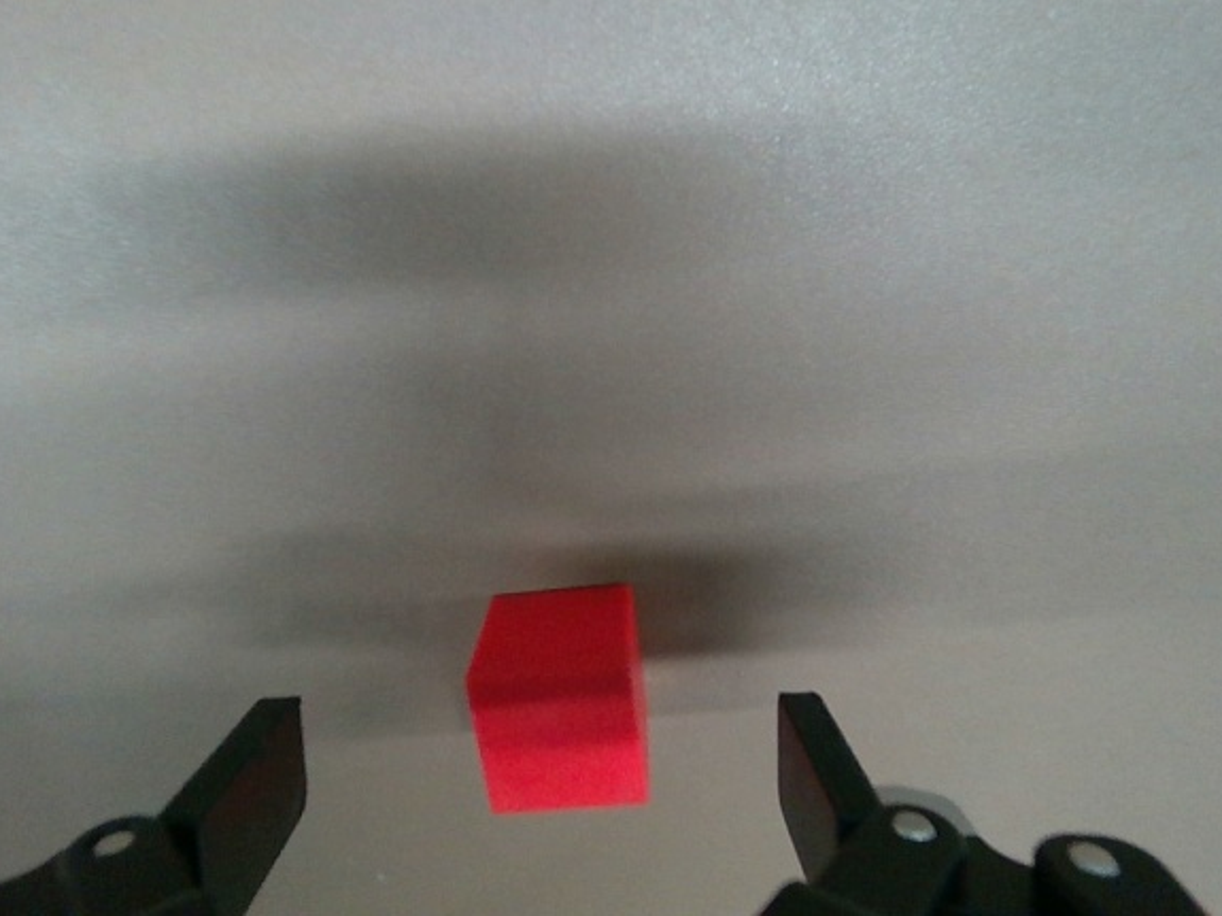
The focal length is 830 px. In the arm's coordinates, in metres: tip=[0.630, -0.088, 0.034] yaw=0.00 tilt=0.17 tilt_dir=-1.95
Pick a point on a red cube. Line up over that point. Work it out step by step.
Red cube: pixel (555, 672)
Going straight down, the gripper lands at: (547, 674)
Error right in the picture ≈ 0.002 m
Error up in the picture ≈ 0.001 m
Picture right, in the arm's axes = (cos(yaw), sin(yaw)) = (cos(0.00), sin(0.00)) = (1.000, 0.000)
Picture up, in the arm's axes = (-sin(yaw), cos(yaw)) = (0.000, 1.000)
Move = error right * picture right + error up * picture up = 0.002 * (1.000, 0.000) + 0.001 * (0.000, 1.000) = (0.002, 0.001) m
Target = tip + move = (0.630, -0.088) + (0.002, 0.001) = (0.632, -0.087) m
Length of the move = sqrt(0.002^2 + 0.001^2) = 0.002 m
Already lined up (within 0.02 m)? 0.002 < 0.02, so yes
